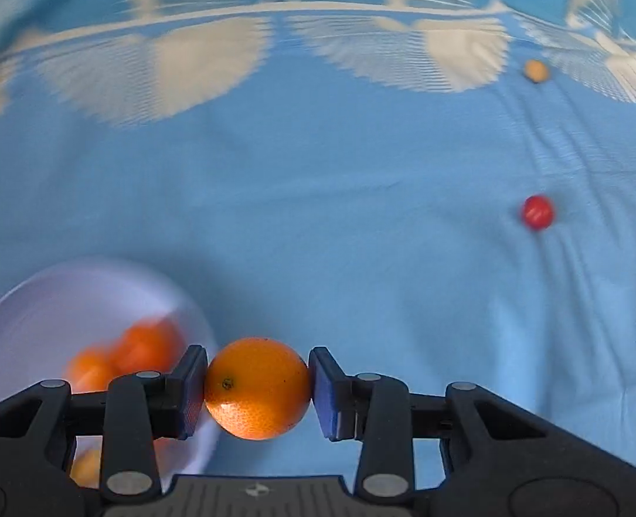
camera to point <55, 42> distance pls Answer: Looks like 38.3 centimeters.
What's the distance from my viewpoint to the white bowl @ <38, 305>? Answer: The white bowl @ <38, 305> sits about 27.0 centimeters away.
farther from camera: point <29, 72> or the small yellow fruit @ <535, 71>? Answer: The small yellow fruit @ <535, 71>.
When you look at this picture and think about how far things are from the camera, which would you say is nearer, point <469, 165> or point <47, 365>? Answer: Point <47, 365> is closer to the camera.
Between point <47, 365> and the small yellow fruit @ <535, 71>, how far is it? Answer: That's roughly 55.8 centimeters.
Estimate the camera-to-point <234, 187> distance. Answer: Approximately 34.5 centimeters.
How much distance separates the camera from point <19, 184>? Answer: It's 32.6 centimeters away.
